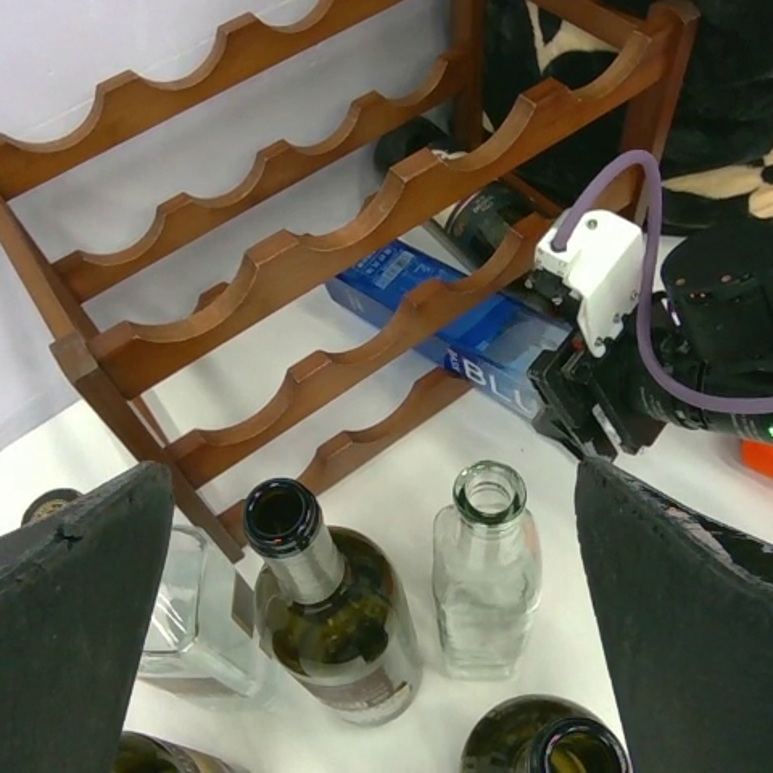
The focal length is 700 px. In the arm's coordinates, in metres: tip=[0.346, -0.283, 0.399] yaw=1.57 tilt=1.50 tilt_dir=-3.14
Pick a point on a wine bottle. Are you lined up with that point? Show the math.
Wine bottle: pixel (332, 619)
Spot straight below the gripper: (443, 747)
Error right in the image ~ -0.041 m
Error up in the image ~ 0.026 m
Image right, in the arm's axes = (cos(yaw), sin(yaw)) = (cos(1.57), sin(1.57)) = (0.001, 1.000)
Image up, in the arm's axes = (-sin(yaw), cos(yaw)) = (-1.000, 0.001)
Move = error right * image right + error up * image up = -0.041 * (0.001, 1.000) + 0.026 * (-1.000, 0.001) = (-0.026, -0.041) m
Target = tip + move = (0.346, -0.283) + (-0.026, -0.041) = (0.320, -0.324) m
Distance to move = sqrt((-0.026)**2 + (-0.041)**2) = 0.049 m
Lined up (within 0.02 m)? 0.049 >= 0.02, so no
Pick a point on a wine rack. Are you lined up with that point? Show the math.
Wine rack: pixel (115, 361)
Spot straight below the gripper: (443, 747)
Error right in the image ~ -0.142 m
Error up in the image ~ 0.137 m
Image right, in the arm's axes = (cos(yaw), sin(yaw)) = (cos(1.57), sin(1.57)) = (0.001, 1.000)
Image up, in the arm's axes = (-sin(yaw), cos(yaw)) = (-1.000, 0.001)
Move = error right * image right + error up * image up = -0.142 * (0.001, 1.000) + 0.137 * (-1.000, 0.001) = (-0.137, -0.142) m
Target = tip + move = (0.346, -0.283) + (-0.137, -0.142) = (0.209, -0.425) m
Distance to move = sqrt((-0.137)**2 + (-0.142)**2) = 0.197 m
Lined up (within 0.02 m)? 0.197 >= 0.02, so no
